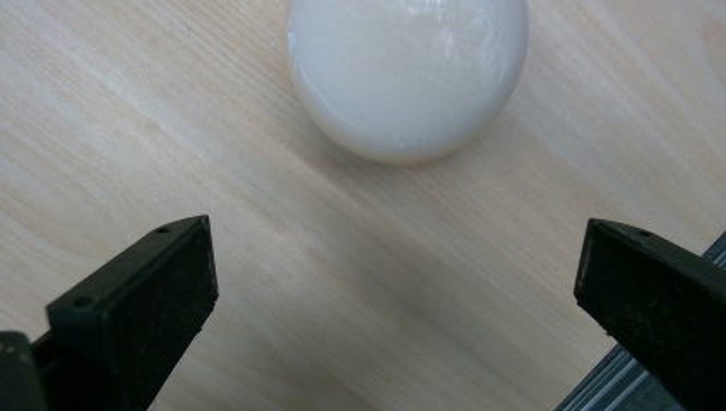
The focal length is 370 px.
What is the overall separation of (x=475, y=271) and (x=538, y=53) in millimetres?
82

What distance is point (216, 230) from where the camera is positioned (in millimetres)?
143

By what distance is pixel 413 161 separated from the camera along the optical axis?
10.4 cm

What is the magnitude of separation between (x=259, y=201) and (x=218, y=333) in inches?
2.25

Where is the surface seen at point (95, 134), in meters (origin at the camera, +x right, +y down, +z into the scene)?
(-0.099, -0.026, 0.137)

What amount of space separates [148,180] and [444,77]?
0.113 m

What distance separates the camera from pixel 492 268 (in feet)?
0.472

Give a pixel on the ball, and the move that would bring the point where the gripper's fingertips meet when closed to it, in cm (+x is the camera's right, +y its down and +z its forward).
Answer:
(408, 72), offset (0.3, -4.0, -1.8)

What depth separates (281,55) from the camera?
0.432ft

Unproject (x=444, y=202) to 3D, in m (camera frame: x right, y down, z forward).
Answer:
(0.031, -0.001, 0.140)

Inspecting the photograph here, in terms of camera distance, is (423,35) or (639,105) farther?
(639,105)

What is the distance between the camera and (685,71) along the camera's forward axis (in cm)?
13.1

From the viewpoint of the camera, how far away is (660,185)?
13.8 centimetres

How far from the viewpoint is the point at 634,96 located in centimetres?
13.3

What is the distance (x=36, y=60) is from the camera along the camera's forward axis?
0.434ft

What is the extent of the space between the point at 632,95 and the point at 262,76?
0.436 ft

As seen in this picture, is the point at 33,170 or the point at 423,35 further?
the point at 33,170

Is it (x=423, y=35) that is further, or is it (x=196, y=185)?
(x=196, y=185)
